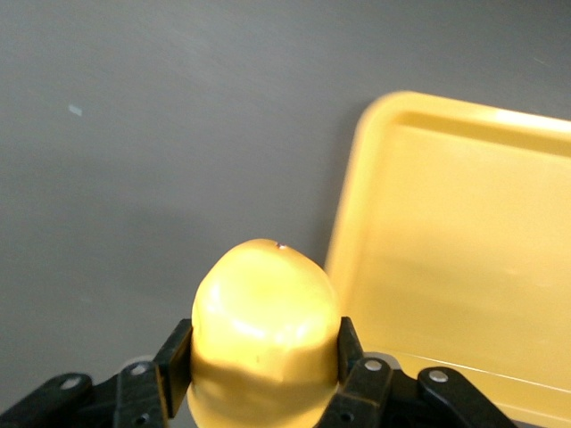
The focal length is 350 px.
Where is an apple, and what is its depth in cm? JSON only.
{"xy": [266, 316], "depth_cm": 13.2}
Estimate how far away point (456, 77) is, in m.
0.288
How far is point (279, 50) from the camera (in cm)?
29.9
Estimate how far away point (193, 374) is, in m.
0.143
